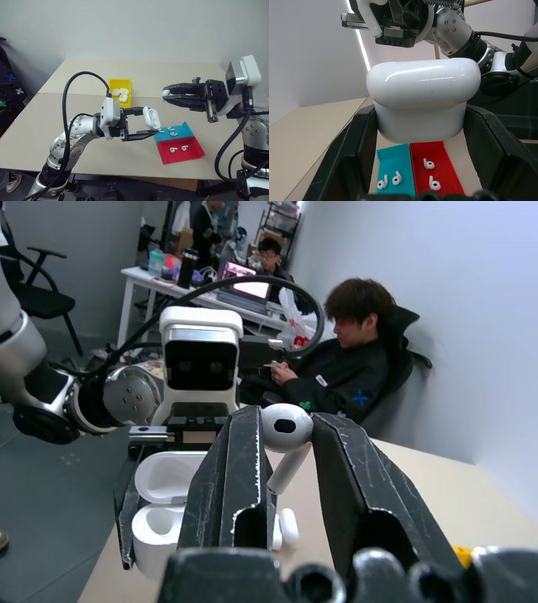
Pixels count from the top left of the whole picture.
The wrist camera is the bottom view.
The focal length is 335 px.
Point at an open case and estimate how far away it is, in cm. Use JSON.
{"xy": [168, 507], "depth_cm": 13.1}
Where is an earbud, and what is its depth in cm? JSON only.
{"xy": [285, 431], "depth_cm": 10.0}
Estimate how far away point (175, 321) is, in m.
0.18
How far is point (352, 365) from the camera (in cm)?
110.6
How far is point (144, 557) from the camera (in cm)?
12.4
